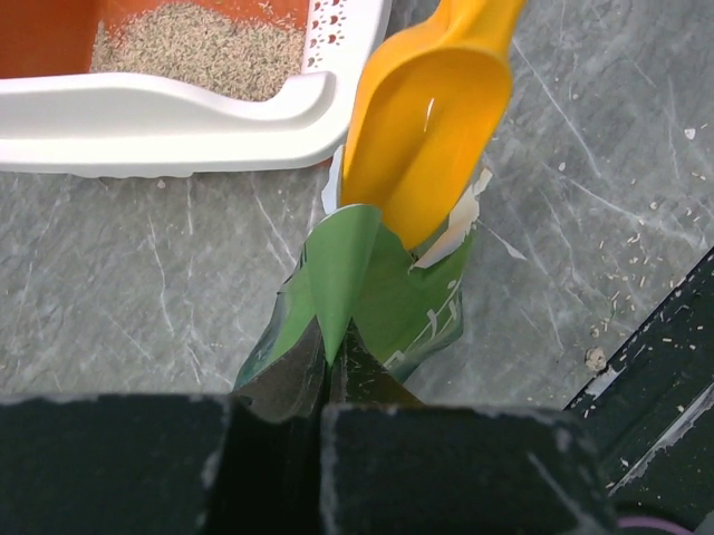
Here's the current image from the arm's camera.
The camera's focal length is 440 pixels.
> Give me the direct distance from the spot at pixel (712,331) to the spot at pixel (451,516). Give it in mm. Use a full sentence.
The direct distance between the spot at pixel (712,331) and the spot at pixel (451,516) works out to 419 millimetres.
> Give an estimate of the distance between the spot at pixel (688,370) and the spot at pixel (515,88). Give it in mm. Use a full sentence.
distance from the spot at pixel (688,370) to the spot at pixel (515,88) is roughly 281 millimetres
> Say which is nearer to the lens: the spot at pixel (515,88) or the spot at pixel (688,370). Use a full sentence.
Between the spot at pixel (515,88) and the spot at pixel (688,370), the lens is nearest to the spot at pixel (688,370).
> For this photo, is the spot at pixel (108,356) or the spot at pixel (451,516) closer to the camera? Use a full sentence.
Of the spot at pixel (108,356) and the spot at pixel (451,516), the camera is closer to the spot at pixel (451,516).
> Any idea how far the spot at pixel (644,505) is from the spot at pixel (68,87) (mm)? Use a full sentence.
A string stretched from the spot at pixel (644,505) to the spot at pixel (68,87) would measure 518 millimetres.
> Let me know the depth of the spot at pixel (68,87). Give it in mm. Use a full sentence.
From the viewpoint of this photo, the spot at pixel (68,87) is 293 millimetres away.
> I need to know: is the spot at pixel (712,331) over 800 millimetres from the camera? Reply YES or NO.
NO.
